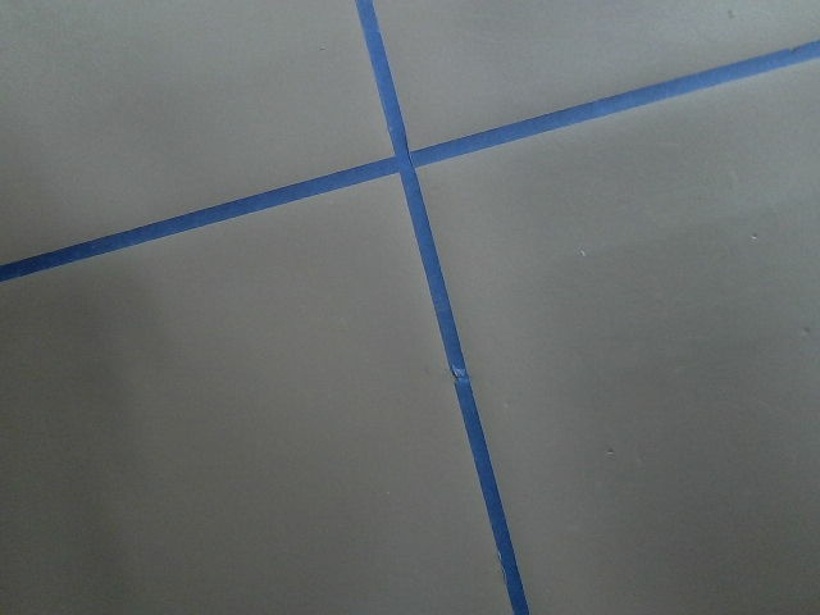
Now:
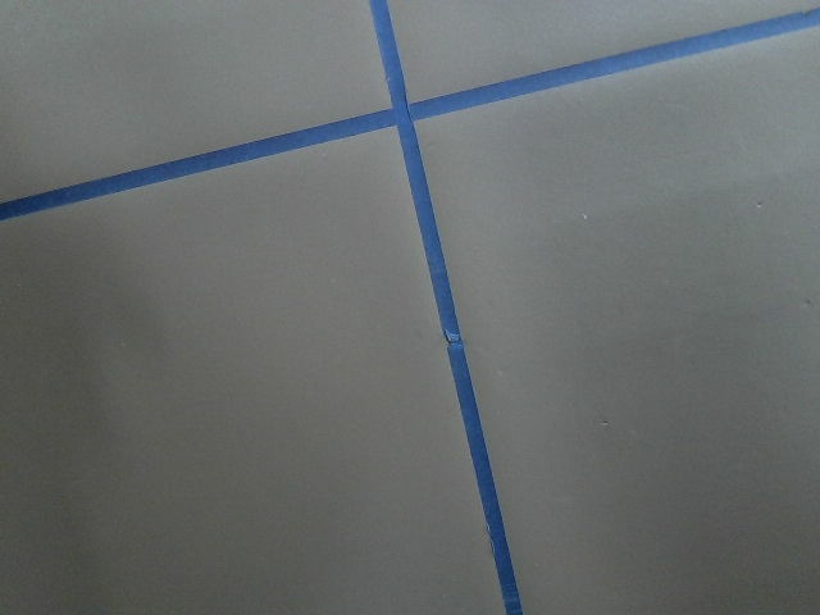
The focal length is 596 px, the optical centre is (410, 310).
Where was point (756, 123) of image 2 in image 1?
[748, 157]
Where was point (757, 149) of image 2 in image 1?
[750, 182]
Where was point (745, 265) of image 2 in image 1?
[742, 296]
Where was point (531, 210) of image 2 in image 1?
[530, 249]
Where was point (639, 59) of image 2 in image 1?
[631, 100]
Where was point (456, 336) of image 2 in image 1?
[463, 371]
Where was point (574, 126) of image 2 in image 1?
[570, 167]
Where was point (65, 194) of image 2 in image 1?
[91, 246]
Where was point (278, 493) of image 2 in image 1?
[297, 525]
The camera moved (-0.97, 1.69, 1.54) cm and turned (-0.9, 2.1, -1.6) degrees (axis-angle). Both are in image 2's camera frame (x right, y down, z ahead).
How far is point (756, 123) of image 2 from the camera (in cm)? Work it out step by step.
Match in image 1: (748, 157)
Lens distortion: small
Corrected for the turn = (748, 157) rotated by (0.9, -2.1, 1.6) degrees = (725, 159)
Parallax in y = 159 - 123 = 36 px
Pixels from centre = 159 - 310 = -151 px
Depth = (focal length · move down - pixels from centre · move ahead) / parallax = (596 · 1.69 - (-151) · 1.54) / 36 = (1007.24 - (-232.54)) / 36 = 1239.78 / 36 = 34.4 cm
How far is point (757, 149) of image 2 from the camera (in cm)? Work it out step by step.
Match in image 1: (750, 182)
Lens distortion: small
Corrected for the turn = (750, 182) rotated by (0.9, -2.1, 1.6) degrees = (726, 184)
Parallax in y = 184 - 149 = 35 px
Pixels from centre = 184 - 310 = -126 px
Depth = (focal length · move down - pixels from centre · move ahead) / parallax = (596 · 1.69 - (-126) · 1.54) / 35 = (1007.24 - (-194.04)) / 35 = 1201.28 / 35 = 34.3 cm
